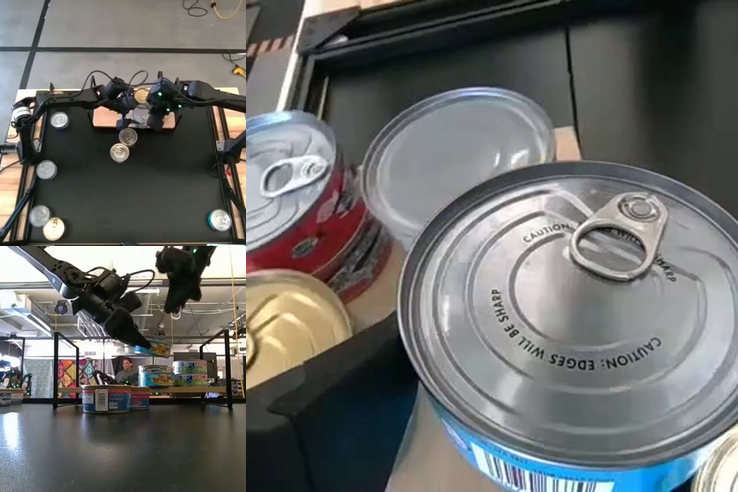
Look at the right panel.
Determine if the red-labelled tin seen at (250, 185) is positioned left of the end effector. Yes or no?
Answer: yes
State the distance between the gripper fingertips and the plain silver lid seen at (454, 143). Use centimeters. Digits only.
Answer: 12.3
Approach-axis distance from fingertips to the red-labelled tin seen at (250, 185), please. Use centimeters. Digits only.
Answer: 10.5
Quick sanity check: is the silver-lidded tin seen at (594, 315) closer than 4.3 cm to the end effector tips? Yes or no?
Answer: yes
